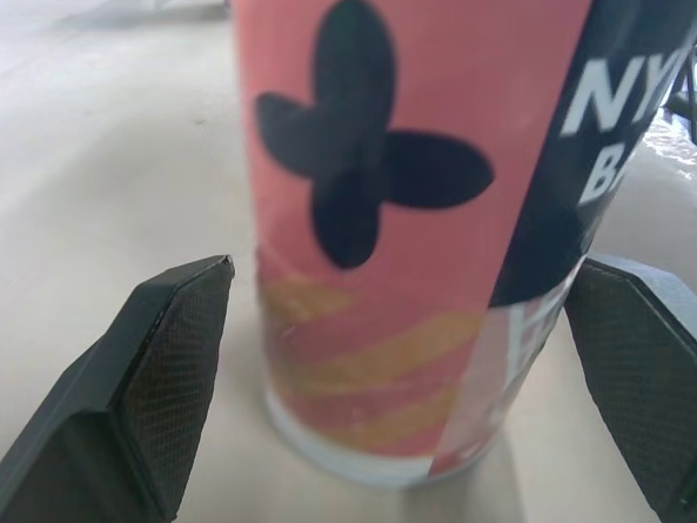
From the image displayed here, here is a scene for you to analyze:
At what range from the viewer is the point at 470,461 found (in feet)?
0.323

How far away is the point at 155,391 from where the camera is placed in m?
0.064

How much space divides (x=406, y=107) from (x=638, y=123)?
1.08 inches

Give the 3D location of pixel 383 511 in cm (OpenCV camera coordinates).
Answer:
(0.7, 4.9, 9.1)

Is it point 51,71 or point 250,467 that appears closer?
point 250,467

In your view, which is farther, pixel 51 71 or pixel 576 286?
pixel 51 71

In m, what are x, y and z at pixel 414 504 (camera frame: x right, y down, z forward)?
(0.013, 0.048, 0.093)

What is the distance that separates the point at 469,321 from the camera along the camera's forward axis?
2.66 inches

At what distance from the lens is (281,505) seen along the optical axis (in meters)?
0.090

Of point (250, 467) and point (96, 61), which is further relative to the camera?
point (96, 61)

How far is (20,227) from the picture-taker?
0.160m

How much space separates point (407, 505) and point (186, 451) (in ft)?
0.151

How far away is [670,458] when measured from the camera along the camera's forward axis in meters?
0.063

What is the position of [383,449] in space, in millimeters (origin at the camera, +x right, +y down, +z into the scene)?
(7, 36, 89)

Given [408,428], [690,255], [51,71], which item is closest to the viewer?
[408,428]

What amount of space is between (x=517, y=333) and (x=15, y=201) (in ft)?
0.605

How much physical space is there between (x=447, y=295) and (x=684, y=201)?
176 mm

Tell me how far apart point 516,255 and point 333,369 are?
34mm

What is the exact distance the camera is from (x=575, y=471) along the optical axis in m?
0.097

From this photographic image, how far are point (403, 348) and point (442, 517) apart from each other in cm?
4.4

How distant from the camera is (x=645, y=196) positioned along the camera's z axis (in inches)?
7.40

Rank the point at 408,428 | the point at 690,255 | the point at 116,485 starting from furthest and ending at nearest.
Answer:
the point at 690,255, the point at 408,428, the point at 116,485

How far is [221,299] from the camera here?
3.52 inches
